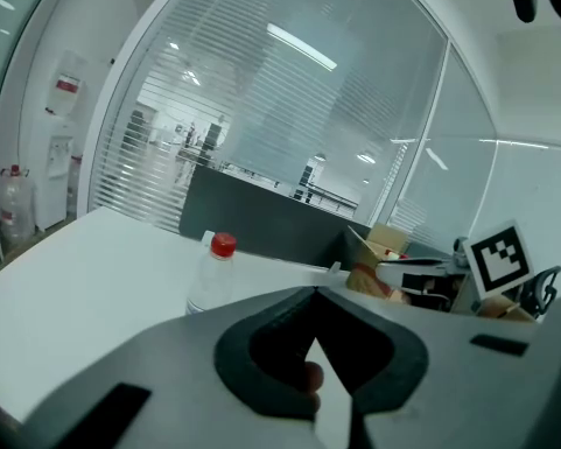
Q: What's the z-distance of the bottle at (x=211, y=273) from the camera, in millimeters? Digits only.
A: 227
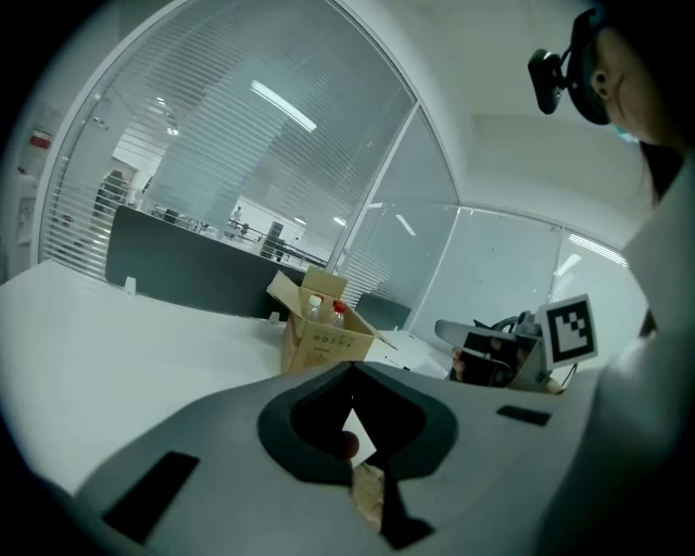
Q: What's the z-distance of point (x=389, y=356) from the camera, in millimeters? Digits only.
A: 850
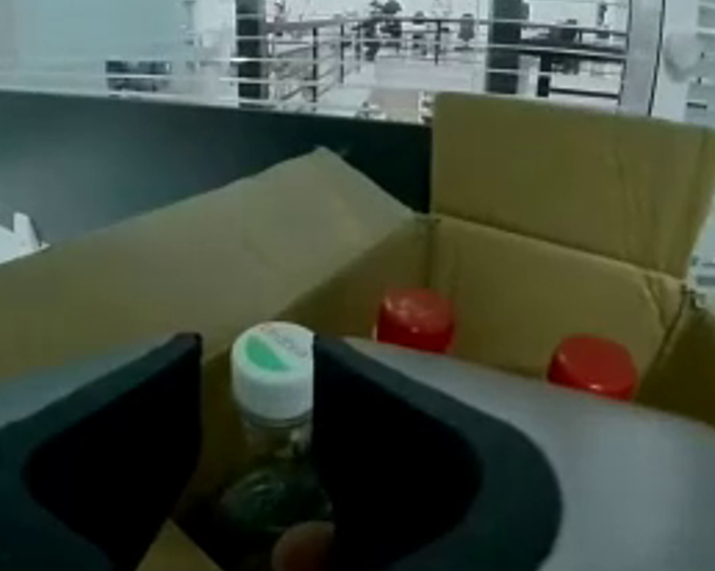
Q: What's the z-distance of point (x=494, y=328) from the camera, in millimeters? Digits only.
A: 318
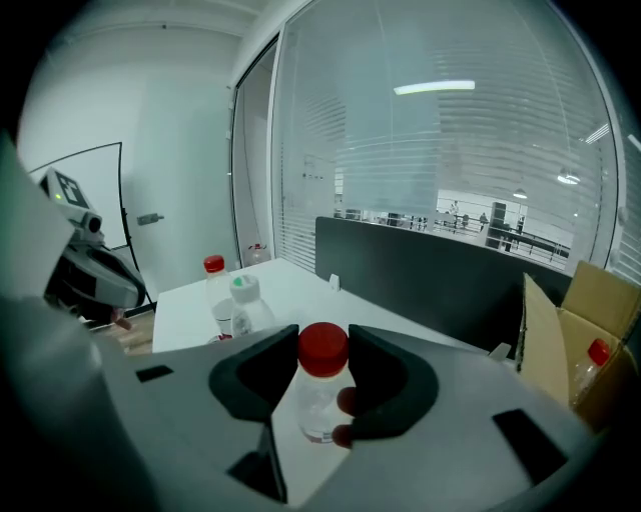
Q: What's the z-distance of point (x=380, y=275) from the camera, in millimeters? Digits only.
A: 413
